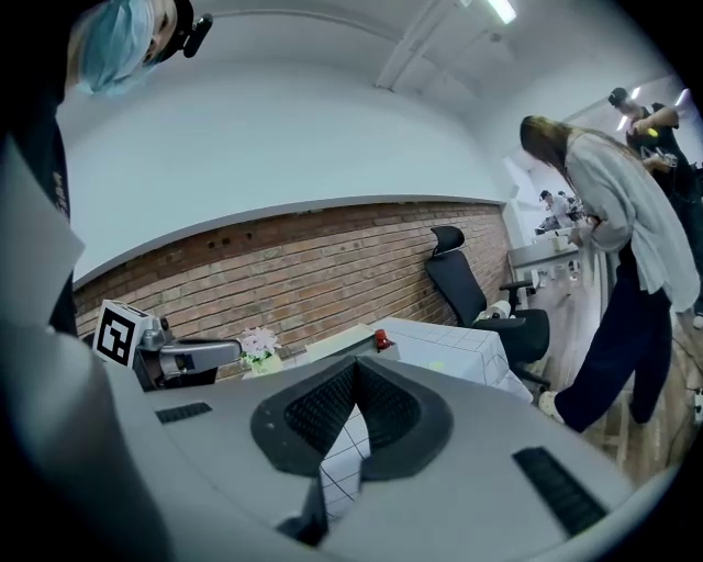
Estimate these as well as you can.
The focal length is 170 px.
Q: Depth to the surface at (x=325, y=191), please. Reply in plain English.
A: Seen from the camera, the surface at (x=325, y=191) lies at a depth of 0.76 m.
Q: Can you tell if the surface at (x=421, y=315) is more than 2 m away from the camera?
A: no
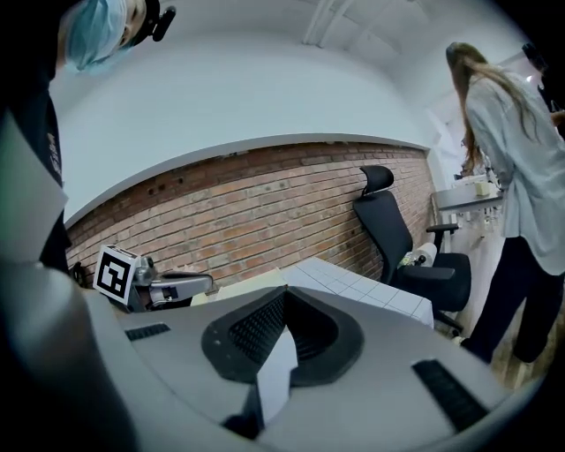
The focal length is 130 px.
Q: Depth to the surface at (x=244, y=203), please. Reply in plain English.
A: Seen from the camera, the surface at (x=244, y=203) lies at a depth of 0.69 m.
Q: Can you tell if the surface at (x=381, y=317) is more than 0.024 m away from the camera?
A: yes
